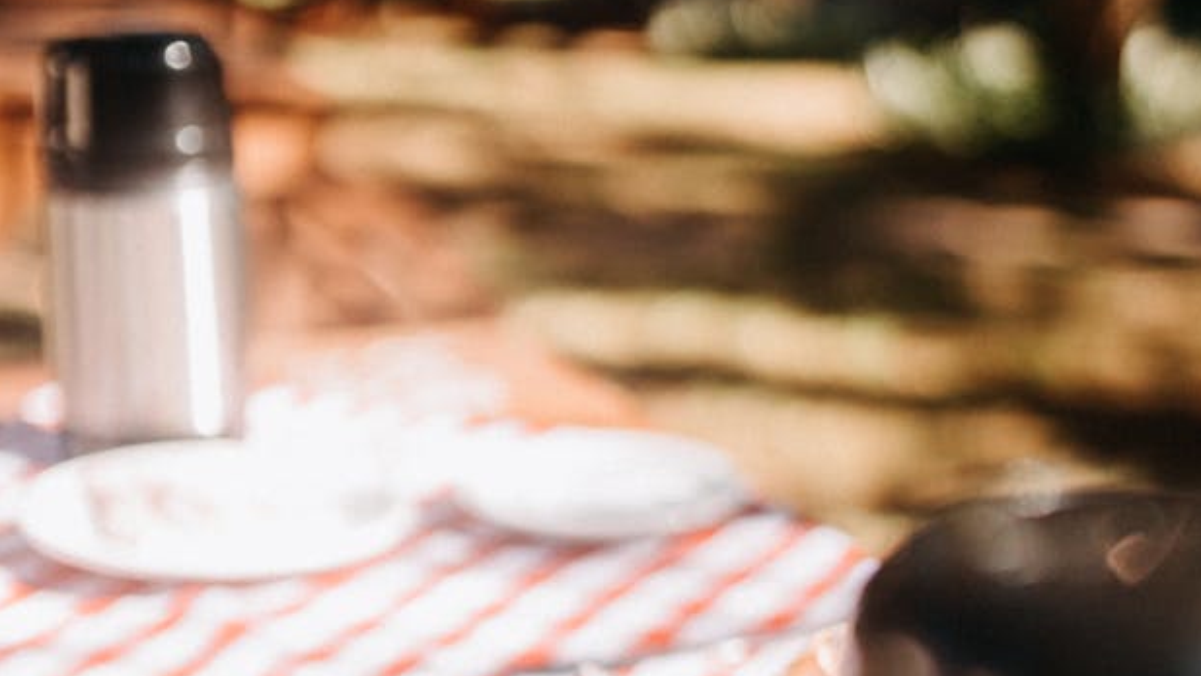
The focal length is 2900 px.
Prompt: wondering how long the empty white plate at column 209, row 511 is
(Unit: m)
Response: 0.19 m

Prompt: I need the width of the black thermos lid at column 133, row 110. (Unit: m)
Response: 0.09 m

